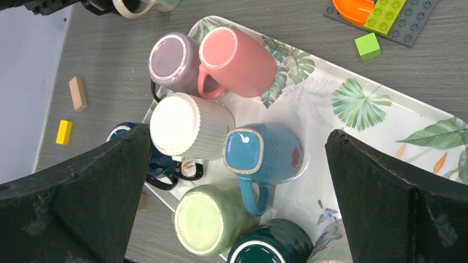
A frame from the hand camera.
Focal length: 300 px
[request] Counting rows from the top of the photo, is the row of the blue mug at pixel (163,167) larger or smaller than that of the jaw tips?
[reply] Larger
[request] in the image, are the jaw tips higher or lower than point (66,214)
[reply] Higher
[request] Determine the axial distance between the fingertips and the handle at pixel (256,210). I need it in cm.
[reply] 4.9 centimetres
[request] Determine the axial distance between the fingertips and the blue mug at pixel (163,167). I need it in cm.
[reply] 14.2 centimetres
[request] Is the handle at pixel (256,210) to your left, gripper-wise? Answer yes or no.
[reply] No
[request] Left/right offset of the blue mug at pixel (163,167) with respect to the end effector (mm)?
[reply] Left by 122 millimetres
